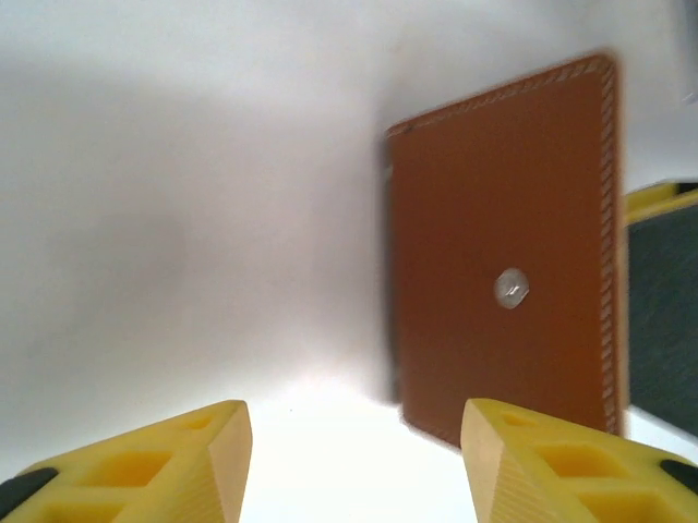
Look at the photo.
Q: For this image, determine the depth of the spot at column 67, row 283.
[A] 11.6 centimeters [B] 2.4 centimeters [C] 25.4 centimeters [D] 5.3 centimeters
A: [A]
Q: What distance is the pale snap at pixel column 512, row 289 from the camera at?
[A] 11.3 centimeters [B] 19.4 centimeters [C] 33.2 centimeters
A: [A]
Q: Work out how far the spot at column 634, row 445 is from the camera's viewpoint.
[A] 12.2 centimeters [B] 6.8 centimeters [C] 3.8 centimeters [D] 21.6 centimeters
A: [B]
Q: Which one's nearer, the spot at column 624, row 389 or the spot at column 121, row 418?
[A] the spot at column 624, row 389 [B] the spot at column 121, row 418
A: [A]
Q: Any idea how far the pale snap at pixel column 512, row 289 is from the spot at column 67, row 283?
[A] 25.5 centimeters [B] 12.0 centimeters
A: [B]
